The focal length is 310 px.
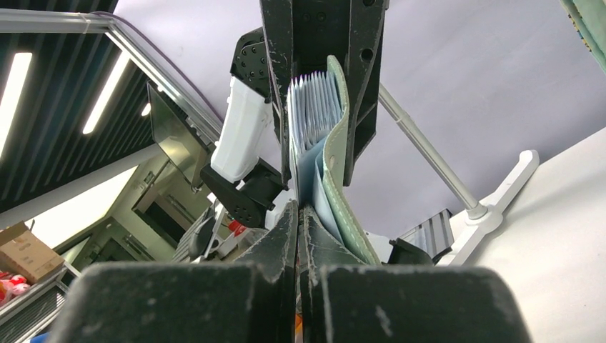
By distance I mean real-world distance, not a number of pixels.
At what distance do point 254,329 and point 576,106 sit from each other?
759 millimetres

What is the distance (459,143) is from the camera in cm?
66.6

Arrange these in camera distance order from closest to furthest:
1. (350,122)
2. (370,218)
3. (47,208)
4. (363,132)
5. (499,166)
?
(350,122)
(363,132)
(499,166)
(370,218)
(47,208)

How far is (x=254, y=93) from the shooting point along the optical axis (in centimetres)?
36.3

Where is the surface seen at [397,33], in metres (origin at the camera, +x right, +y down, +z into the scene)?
(0.193, -0.278, 0.616)

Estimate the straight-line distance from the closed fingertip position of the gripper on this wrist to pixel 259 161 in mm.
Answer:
358

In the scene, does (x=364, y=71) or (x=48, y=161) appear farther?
(x=48, y=161)

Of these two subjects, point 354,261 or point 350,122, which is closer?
point 354,261

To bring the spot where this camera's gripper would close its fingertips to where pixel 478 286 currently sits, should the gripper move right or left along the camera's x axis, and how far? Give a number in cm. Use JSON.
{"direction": "right", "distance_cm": 2.0}

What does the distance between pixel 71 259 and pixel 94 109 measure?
2.80 metres

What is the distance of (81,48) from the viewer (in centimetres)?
260.7

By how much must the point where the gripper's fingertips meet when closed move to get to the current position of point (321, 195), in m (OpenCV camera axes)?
(0.010, -0.007, -0.021)

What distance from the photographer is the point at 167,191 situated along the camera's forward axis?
16.527 ft

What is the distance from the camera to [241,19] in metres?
0.69

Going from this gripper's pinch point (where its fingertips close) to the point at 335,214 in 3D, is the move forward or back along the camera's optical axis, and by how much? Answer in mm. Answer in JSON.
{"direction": "back", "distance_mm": 31}

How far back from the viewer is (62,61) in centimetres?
254.7

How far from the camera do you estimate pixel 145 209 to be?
5.02 m

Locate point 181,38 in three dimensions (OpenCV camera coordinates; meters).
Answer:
(-0.296, -0.331, 0.755)

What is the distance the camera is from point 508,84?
592 mm

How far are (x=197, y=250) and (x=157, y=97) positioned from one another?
1.138 feet

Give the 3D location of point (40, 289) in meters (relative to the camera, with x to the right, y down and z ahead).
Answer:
(-2.518, 1.123, 2.954)

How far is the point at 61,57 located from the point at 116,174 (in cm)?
221.7

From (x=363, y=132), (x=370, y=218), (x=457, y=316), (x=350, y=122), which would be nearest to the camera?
(x=457, y=316)

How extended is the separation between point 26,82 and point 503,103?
3.23m

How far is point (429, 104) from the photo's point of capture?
2.141ft

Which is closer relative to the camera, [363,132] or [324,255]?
[324,255]

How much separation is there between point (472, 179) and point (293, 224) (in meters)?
0.69
